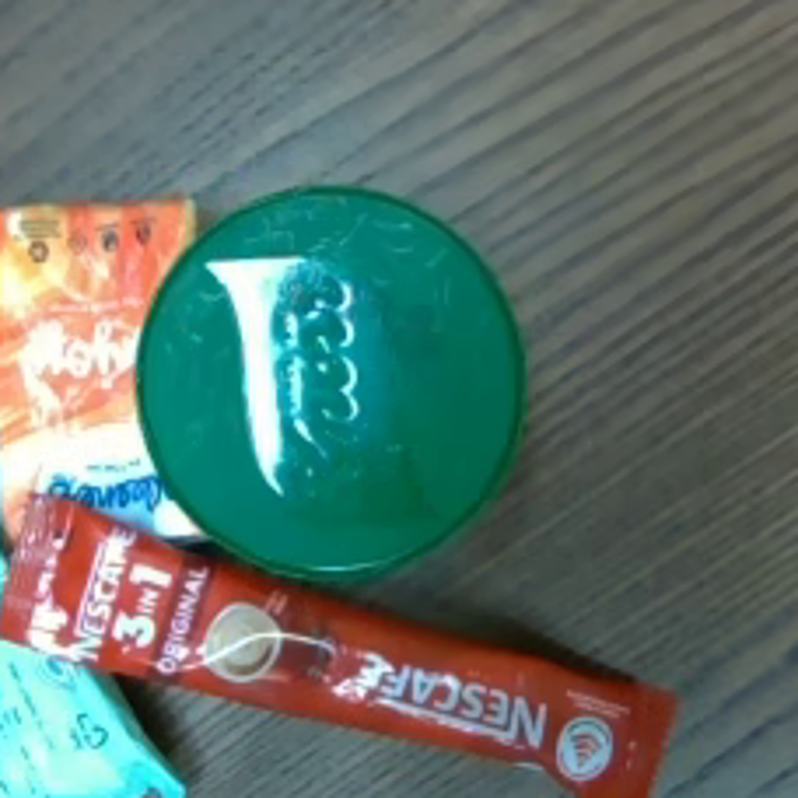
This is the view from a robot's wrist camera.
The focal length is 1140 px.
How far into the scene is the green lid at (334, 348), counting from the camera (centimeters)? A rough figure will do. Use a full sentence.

From where the picture was taken, the green lid at (334, 348) is about 19cm away.

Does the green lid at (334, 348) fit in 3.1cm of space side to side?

no

